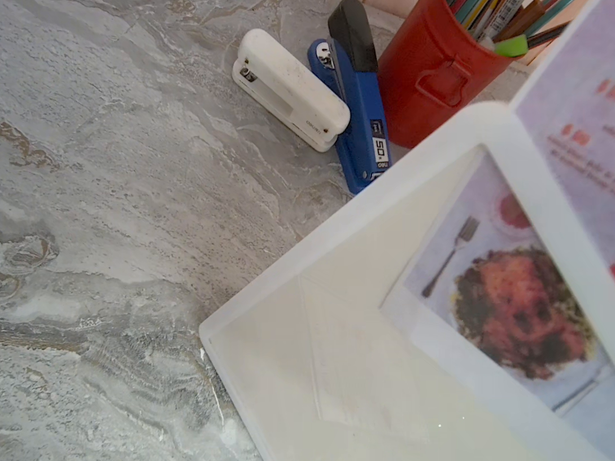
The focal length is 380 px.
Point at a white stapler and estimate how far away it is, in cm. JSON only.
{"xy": [272, 76], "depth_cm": 30.2}
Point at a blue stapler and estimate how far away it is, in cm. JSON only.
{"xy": [343, 64], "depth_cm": 32.5}
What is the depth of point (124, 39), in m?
0.299
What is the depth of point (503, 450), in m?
0.119
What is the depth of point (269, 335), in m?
0.196
